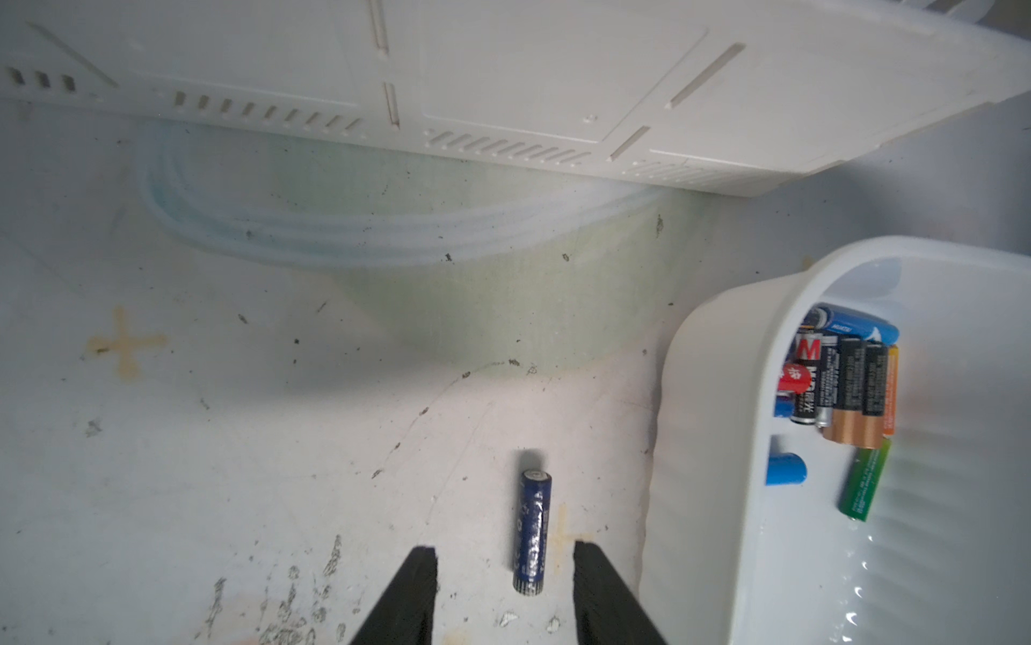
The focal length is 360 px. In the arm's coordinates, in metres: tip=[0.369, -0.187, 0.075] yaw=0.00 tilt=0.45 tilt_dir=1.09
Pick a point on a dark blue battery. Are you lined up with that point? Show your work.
Dark blue battery: pixel (535, 482)
Going straight down, the gripper lands at: (474, 456)
Gap right in the image ≈ 0.024 m
Gap up in the image ≈ -0.008 m
Image right, in the arm's axes = (cos(yaw), sin(yaw)) = (cos(0.00), sin(0.00)) = (1.000, 0.000)
Image up, in the arm's axes = (-sin(yaw), cos(yaw)) = (0.000, 1.000)
Move = gap right × image right + gap up × image up = 0.024 × (1.000, 0.000) + (-0.008) × (0.000, 1.000) = (0.024, -0.008) m
New position = tip + move = (0.369, -0.187) + (0.024, -0.008) = (0.393, -0.195) m
Length of the move = √(0.024² + (-0.008)²) = 0.025 m
Lined up (within 0.02 m)? 0.025 ≥ 0.02, so no
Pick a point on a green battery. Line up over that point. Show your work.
Green battery: pixel (864, 475)
Going straight down, the gripper lands at: (474, 456)
Gap right in the image ≈ 0.201 m
Gap up in the image ≈ -0.020 m
Image right, in the arm's axes = (cos(yaw), sin(yaw)) = (cos(0.00), sin(0.00)) = (1.000, 0.000)
Image up, in the arm's axes = (-sin(yaw), cos(yaw)) = (0.000, 1.000)
Move = gap right × image right + gap up × image up = 0.201 × (1.000, 0.000) + (-0.020) × (0.000, 1.000) = (0.201, -0.020) m
New position = tip + move = (0.369, -0.187) + (0.201, -0.020) = (0.570, -0.207) m
Length of the move = √(0.201² + (-0.020)²) = 0.202 m
Lined up to begin with (within 0.02 m)? 0.202 ≥ 0.02, so no
